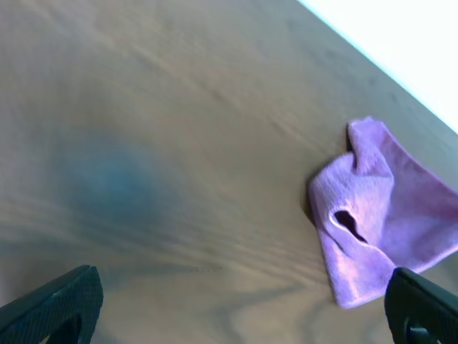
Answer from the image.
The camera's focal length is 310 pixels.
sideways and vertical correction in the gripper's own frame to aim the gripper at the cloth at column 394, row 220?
7.9 in right / 6.4 in down
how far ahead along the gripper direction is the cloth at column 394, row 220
10.5 in
